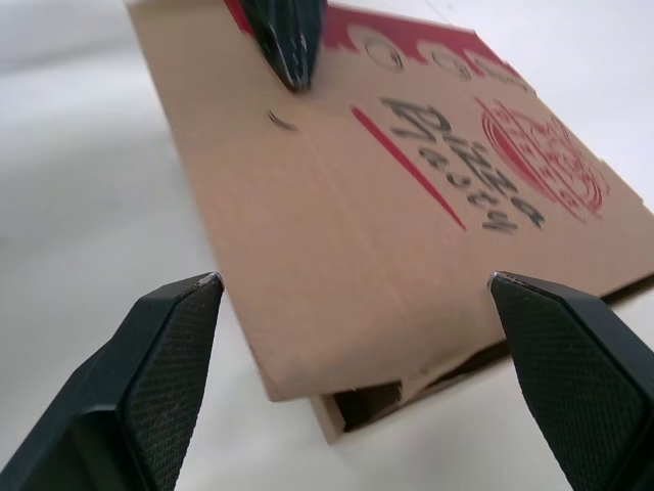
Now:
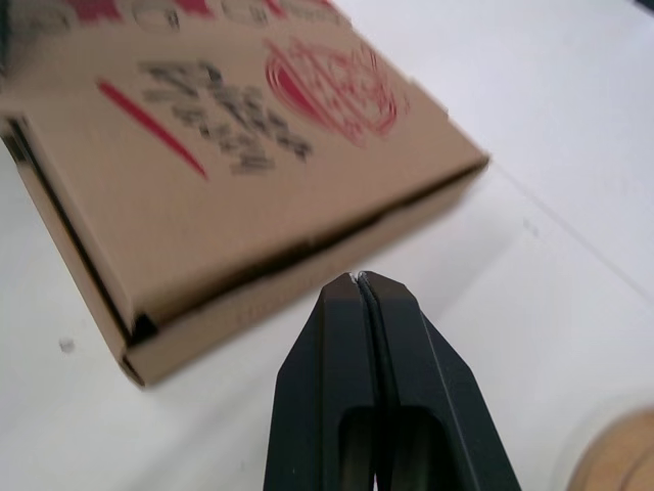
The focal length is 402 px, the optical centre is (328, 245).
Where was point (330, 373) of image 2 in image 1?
on the gripper
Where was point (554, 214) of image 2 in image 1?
out of view
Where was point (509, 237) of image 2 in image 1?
out of view
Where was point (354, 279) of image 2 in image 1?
on the gripper
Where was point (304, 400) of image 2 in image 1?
on the gripper
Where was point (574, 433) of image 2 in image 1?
out of view
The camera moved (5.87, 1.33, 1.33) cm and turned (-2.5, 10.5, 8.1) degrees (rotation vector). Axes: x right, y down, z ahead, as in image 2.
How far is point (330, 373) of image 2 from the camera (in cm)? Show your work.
Match in image 1: it moves with the camera, so can't triangulate
Depth ≈ 6.2 cm
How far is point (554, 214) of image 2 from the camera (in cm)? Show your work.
Match in image 1: out of view, so can't triangulate
Depth ≈ 26.9 cm
